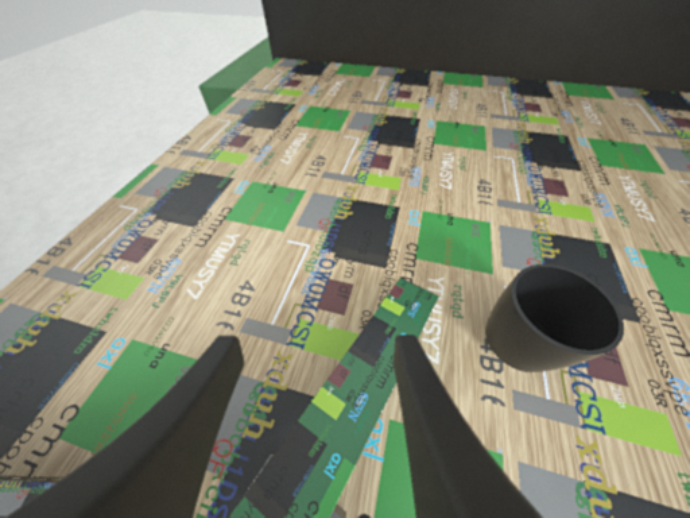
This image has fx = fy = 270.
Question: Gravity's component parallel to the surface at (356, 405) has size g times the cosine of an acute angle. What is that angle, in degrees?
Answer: 76

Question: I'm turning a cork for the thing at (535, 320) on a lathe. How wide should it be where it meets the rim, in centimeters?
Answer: 7.0

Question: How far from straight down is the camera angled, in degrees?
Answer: 37

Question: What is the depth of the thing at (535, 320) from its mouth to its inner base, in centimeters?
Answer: 6.9

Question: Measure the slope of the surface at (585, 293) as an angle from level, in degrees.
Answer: 89

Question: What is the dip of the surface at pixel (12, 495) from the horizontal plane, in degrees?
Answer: 0

